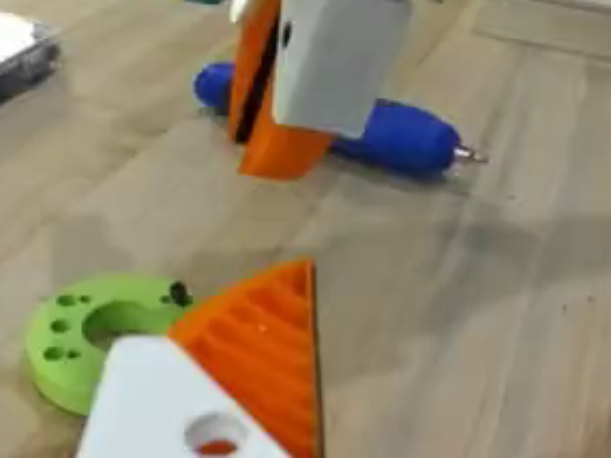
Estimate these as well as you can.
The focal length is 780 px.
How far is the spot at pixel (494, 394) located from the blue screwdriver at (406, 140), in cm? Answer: 21.5 cm
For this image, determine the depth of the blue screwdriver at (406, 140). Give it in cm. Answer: 54.6 cm
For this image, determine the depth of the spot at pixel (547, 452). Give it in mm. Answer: 362 mm
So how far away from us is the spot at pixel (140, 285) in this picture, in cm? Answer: 40.5 cm
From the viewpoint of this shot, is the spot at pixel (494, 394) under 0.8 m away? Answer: yes
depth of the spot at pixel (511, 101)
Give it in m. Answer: 0.683 m
